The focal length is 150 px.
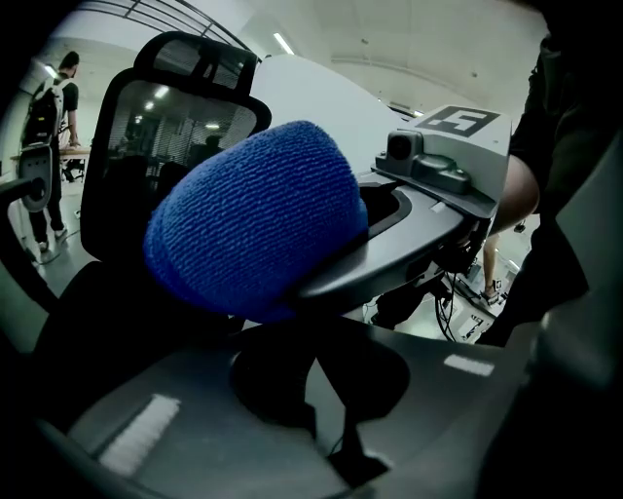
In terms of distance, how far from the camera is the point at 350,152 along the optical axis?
6.126ft

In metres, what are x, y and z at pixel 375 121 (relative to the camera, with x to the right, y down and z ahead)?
(0.871, -1.744, 1.666)

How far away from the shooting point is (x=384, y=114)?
1595mm

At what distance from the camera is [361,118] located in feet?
5.631

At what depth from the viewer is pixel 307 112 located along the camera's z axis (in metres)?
1.958

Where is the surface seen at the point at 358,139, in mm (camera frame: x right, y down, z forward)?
(628, -1466, 1798)

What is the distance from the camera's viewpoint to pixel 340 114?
1802 millimetres

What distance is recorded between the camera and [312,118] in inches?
76.67

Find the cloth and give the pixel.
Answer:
(258,219)

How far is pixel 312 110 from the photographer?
192.2 cm

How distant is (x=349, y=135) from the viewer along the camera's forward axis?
5.993ft
